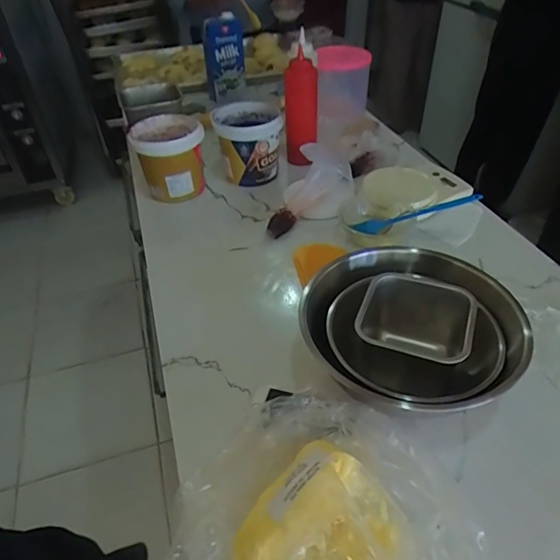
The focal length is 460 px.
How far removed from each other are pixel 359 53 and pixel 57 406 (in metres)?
1.391

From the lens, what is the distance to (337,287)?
0.569 metres

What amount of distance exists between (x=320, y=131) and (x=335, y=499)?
724 millimetres

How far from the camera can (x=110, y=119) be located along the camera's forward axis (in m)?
2.123

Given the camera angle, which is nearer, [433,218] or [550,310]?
[550,310]

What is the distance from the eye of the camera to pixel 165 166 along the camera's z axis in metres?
0.829

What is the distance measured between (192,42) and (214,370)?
1.247m

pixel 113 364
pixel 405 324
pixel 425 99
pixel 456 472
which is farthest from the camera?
pixel 425 99

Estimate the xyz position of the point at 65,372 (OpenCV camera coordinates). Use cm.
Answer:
(-72.8, 31.4, 155.9)

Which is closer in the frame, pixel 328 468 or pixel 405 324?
pixel 328 468

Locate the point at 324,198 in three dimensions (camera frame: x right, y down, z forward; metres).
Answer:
(0.079, -0.144, 0.812)

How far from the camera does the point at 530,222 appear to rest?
192.0 centimetres

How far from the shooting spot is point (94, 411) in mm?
1535

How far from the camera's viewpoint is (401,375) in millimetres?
524

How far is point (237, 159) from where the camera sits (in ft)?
2.832

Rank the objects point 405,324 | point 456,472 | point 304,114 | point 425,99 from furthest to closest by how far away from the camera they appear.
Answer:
point 425,99
point 304,114
point 405,324
point 456,472

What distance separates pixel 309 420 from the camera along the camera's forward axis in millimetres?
453

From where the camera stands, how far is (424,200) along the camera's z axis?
77.4cm

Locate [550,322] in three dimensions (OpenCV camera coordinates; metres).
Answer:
(0.350, 0.056, 0.597)

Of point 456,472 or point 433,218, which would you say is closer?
point 456,472

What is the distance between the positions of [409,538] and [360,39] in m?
2.757

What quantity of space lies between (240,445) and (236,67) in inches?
38.74

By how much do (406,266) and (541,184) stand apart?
1.624 meters
